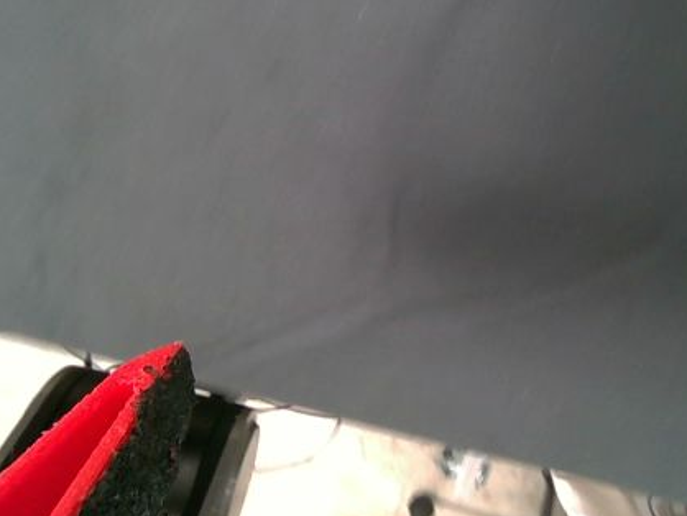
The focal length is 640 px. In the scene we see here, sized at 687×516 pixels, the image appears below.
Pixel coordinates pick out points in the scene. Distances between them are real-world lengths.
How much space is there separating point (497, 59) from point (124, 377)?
128 mm

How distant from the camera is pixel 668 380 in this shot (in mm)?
218

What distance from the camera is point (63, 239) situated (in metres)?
0.23

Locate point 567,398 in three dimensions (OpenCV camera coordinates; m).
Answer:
(0.083, 0.052, 0.231)

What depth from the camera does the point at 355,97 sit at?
7.12 inches

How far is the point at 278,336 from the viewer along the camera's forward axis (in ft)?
0.77

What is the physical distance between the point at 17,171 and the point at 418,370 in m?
0.15

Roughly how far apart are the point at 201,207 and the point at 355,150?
0.185ft

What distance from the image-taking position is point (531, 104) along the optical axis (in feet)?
0.57

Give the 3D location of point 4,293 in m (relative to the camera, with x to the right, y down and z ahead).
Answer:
(-0.126, 0.013, 0.246)

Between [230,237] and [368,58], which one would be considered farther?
[230,237]

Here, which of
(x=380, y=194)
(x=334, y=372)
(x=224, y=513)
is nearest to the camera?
(x=380, y=194)

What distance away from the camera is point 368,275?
0.21 meters

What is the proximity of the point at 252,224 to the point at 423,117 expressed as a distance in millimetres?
67

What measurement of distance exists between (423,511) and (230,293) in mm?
1579

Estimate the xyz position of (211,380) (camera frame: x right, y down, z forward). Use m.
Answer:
(-0.051, 0.047, 0.255)

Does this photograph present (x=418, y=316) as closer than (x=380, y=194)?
No

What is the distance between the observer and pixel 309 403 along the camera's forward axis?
9.98 inches

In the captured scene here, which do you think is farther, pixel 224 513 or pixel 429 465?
pixel 429 465

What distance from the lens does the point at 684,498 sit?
0.821 ft

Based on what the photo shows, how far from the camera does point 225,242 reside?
0.22 m

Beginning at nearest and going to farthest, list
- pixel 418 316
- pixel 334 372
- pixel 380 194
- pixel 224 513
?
pixel 380 194 < pixel 418 316 < pixel 334 372 < pixel 224 513

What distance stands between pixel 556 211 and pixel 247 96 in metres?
0.10
